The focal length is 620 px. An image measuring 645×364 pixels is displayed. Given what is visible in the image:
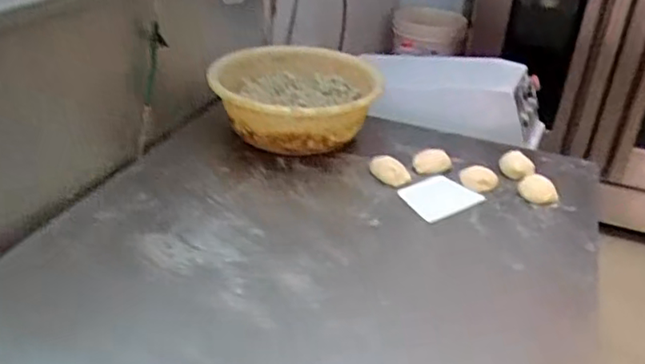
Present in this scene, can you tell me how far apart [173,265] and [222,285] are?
0.285 ft

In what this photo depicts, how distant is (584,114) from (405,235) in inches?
60.48

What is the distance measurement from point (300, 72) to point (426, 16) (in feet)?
4.087

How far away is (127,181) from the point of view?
1.039m

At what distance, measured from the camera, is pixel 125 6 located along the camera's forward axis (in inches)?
41.27

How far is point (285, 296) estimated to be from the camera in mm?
831

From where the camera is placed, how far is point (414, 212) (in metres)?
1.022

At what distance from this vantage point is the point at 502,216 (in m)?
1.025

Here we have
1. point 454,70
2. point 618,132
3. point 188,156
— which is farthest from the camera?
point 618,132

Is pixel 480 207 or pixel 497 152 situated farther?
pixel 497 152

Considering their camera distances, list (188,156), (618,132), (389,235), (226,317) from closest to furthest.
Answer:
(226,317) → (389,235) → (188,156) → (618,132)

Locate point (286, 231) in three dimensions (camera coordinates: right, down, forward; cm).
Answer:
(-5.5, 7.5, 95.1)

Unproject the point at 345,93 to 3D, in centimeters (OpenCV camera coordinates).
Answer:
(4.7, -18.1, 127.8)

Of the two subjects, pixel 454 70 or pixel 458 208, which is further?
pixel 454 70

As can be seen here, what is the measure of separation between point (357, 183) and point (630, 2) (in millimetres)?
1435

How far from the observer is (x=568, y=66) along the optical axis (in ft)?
7.152

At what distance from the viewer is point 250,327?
0.780 meters

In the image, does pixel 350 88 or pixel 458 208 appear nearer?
pixel 458 208

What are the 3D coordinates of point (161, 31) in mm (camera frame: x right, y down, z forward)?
(-302, -281, 1168)

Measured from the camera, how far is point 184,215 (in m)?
0.981

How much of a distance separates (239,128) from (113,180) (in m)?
0.258

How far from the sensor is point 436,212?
1022mm

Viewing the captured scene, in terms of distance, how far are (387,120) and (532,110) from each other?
384mm
